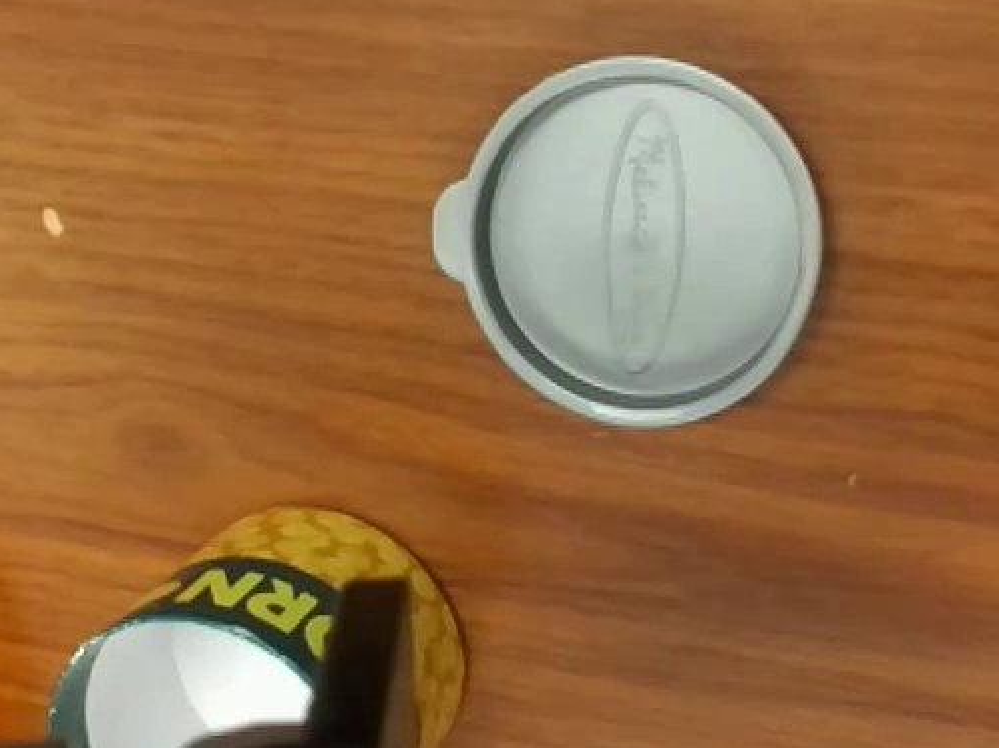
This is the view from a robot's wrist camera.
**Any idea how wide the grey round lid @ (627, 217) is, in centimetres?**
Just about 6.5 centimetres.

